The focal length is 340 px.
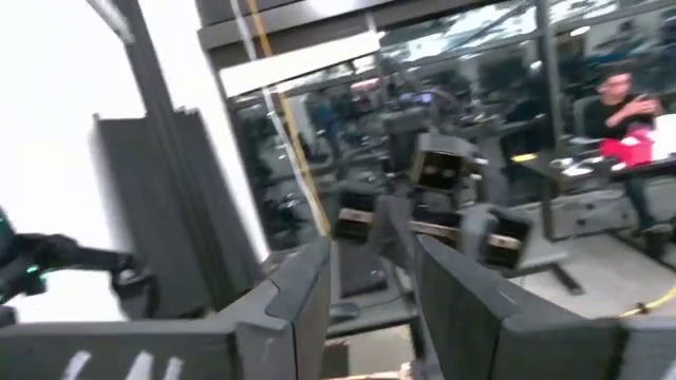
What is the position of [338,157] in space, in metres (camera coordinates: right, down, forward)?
(-0.068, -0.372, 3.939)

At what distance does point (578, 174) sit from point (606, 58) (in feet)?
6.920

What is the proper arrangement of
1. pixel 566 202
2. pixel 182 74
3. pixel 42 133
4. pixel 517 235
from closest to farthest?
pixel 517 235 → pixel 42 133 → pixel 182 74 → pixel 566 202

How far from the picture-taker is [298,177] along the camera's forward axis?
400.1 centimetres

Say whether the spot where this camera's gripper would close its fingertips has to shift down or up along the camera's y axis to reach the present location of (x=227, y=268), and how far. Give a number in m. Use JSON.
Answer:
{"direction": "down", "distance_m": 0.121}

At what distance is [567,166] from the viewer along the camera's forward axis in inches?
87.85

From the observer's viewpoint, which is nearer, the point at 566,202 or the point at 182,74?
the point at 182,74

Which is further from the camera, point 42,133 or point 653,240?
point 653,240

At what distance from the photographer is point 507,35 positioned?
3.498 meters

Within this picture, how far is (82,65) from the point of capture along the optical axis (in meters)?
2.526

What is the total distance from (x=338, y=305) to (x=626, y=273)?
233.3cm

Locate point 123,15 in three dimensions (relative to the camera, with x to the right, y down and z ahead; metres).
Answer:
(-0.332, -0.262, 0.510)

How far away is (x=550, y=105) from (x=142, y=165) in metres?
3.948

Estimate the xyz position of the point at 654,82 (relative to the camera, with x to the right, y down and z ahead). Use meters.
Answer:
(3.006, -1.044, 3.311)

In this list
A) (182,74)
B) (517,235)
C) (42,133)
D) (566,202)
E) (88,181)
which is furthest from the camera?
(566,202)

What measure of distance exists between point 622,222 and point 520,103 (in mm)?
1476

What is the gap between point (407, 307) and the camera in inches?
39.26

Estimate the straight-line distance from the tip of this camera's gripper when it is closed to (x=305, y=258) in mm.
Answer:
31

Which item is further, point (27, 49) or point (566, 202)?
point (566, 202)

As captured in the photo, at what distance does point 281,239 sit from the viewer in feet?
13.693

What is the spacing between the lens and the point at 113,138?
2680 mm

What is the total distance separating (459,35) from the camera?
11.693ft

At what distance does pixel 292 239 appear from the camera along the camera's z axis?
416.8 cm

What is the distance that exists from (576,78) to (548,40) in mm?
473

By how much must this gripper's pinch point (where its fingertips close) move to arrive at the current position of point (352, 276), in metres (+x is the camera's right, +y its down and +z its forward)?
(0.017, 0.285, 1.111)

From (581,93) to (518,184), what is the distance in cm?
107.8

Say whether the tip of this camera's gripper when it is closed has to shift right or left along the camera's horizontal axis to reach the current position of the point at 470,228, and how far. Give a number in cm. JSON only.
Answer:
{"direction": "right", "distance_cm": 10.8}
